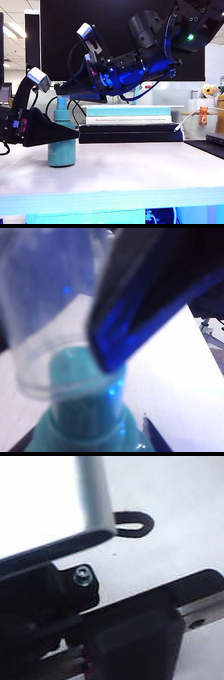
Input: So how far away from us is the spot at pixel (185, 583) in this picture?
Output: 7.6 inches
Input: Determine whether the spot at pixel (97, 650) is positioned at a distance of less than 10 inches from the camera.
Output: yes
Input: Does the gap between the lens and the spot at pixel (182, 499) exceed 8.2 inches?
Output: yes
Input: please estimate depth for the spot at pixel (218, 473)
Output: 12.4 inches
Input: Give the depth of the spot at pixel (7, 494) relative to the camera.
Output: 3.8 inches
